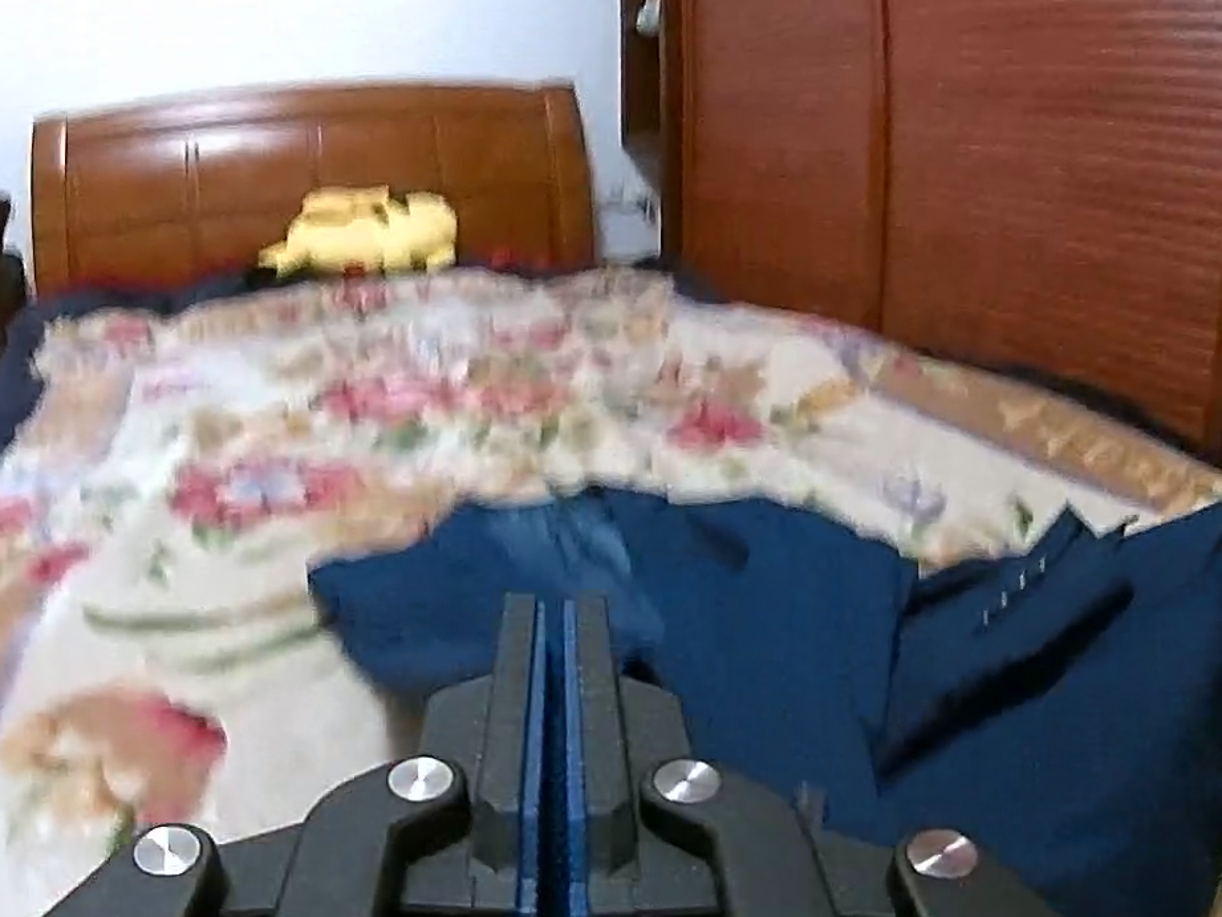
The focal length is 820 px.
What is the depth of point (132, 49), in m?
1.659
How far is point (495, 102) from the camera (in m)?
2.036
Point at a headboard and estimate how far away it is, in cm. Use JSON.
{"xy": [167, 189], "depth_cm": 171.8}
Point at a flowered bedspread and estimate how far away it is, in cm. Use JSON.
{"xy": [138, 656], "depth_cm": 50.2}
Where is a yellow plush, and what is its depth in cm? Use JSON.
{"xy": [345, 224], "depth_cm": 176.7}
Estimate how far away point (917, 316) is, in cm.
128.2
